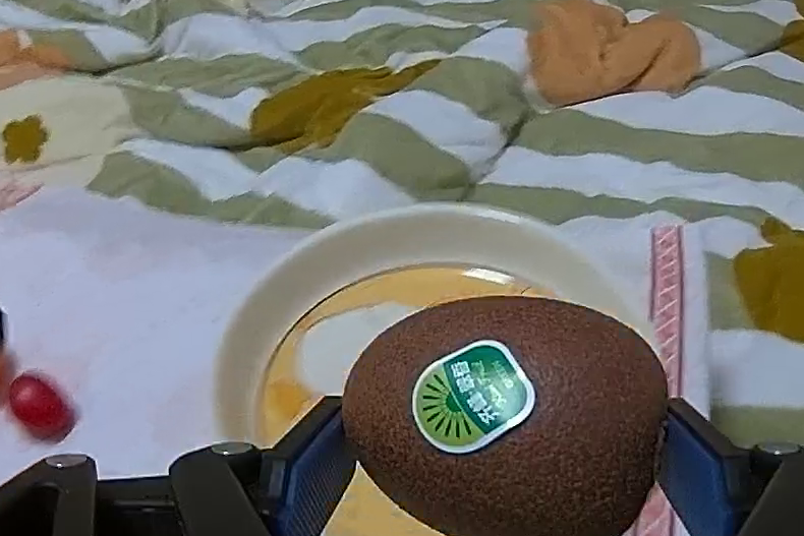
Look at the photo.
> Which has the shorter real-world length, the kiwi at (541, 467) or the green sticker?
the green sticker
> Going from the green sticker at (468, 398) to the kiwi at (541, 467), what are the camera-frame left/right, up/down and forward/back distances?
right 11 mm; down 10 mm; back 4 mm
